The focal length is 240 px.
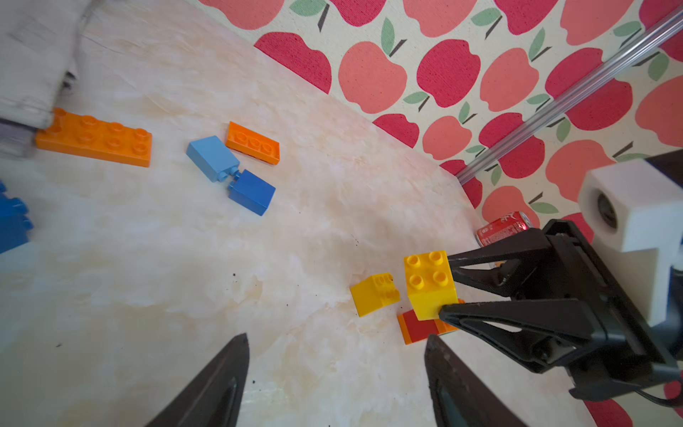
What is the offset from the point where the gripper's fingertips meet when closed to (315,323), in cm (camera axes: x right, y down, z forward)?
(-2.1, 5.4, 13.7)

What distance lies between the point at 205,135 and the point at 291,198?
0.382 feet

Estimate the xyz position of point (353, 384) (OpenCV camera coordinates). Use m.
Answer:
(0.015, 0.154, 0.223)

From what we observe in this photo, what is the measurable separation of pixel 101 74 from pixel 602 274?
0.43 m

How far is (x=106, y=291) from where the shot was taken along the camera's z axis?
0.15m

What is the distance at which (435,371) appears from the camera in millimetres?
86

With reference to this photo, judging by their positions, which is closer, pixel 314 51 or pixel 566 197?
pixel 314 51

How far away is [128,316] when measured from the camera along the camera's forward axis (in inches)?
6.09

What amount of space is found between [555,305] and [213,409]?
180mm

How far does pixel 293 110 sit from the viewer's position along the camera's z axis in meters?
0.42

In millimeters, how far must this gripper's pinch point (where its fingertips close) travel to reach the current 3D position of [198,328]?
132

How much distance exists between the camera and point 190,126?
264 millimetres

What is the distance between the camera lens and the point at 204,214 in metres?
0.22

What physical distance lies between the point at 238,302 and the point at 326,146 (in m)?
0.29

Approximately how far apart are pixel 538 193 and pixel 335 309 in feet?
2.60

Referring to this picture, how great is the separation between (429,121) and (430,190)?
0.721ft

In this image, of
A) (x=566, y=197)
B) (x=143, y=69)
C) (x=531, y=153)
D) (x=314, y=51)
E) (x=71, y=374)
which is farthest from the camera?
(x=531, y=153)

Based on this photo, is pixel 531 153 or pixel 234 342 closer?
pixel 234 342

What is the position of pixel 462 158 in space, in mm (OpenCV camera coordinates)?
(458, -173, 869)

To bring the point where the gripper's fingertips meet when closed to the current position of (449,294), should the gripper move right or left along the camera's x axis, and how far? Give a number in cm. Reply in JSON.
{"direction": "right", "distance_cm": 7.7}

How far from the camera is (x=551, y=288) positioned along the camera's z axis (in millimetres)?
164

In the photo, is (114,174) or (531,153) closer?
(114,174)

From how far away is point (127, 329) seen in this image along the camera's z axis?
15.1 centimetres

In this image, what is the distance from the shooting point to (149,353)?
151 millimetres

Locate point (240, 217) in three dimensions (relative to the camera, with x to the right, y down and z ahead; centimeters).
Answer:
(-9.8, 0.8, 24.3)

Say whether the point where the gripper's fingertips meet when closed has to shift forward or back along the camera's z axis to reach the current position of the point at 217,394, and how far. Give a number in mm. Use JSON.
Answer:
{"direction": "back", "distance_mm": 24}

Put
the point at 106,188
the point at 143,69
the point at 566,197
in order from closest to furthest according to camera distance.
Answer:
the point at 106,188, the point at 143,69, the point at 566,197
